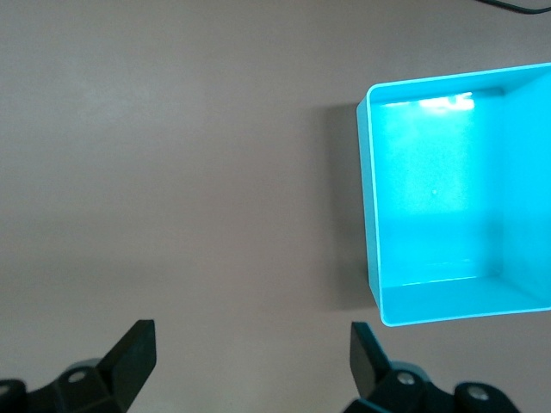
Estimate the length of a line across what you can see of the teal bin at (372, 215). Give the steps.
Physical size ≈ 31.7 cm
Edges: (452, 75), (469, 317)
Size in the image = √((469 − 452)² + (317 − 75)²) = 243 px
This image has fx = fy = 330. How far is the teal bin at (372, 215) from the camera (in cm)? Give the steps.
Depth = focal length × physical size / size in the image = 330 × 31.7 / 243 = 43.0 cm
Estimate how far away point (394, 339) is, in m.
0.570
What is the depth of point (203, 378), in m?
0.587
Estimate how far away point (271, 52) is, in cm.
49.0
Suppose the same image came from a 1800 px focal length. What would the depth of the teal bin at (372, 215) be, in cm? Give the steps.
Depth = focal length × physical size / size in the image = 1800 × 31.7 / 243 = 234.8 cm
